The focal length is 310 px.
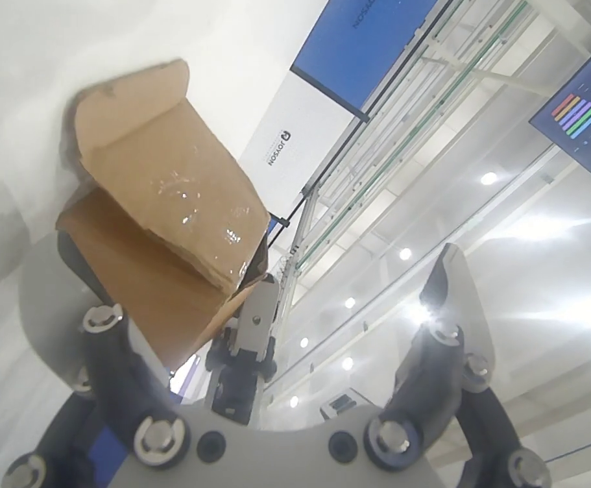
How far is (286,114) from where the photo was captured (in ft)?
9.755

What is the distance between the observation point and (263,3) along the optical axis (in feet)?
0.650

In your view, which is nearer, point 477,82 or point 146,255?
point 146,255

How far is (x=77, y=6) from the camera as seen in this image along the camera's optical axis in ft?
0.232

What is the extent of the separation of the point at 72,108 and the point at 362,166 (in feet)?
18.118

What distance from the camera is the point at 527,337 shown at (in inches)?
156.97

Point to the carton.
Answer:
(166, 202)

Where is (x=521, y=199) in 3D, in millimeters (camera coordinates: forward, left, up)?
(3750, -2734, 534)

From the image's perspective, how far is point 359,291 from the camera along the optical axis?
5867 millimetres

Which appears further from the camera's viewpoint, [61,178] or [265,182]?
[265,182]

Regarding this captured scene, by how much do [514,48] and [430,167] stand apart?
184.0cm

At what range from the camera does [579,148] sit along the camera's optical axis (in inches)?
95.88

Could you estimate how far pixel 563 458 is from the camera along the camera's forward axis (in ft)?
11.599

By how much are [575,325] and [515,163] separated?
2.035m

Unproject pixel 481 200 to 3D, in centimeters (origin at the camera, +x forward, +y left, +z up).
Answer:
(419.5, -250.0, 58.7)

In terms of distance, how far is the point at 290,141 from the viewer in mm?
3099

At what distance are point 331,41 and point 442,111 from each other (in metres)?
2.586

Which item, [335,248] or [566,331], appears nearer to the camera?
[566,331]
